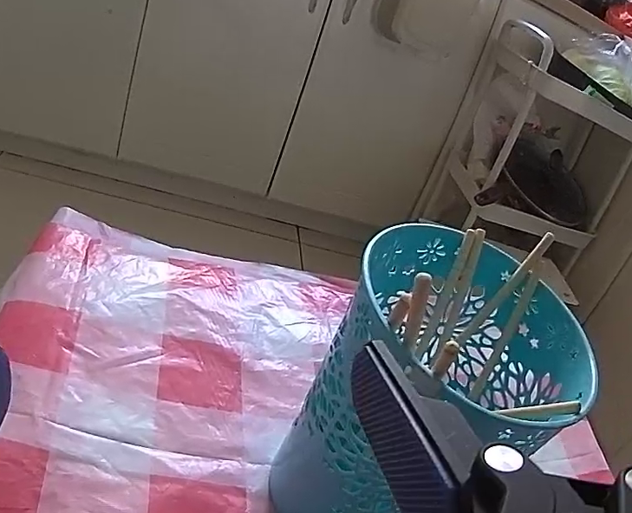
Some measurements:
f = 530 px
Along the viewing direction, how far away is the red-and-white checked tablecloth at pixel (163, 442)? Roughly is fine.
29 cm.
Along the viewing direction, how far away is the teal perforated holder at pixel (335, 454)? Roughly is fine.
24 cm.
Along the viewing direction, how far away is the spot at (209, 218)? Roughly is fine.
128 cm.
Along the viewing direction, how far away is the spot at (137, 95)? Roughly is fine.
111 cm.
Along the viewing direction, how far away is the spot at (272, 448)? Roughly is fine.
32 cm.
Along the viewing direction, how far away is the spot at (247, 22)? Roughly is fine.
104 cm.
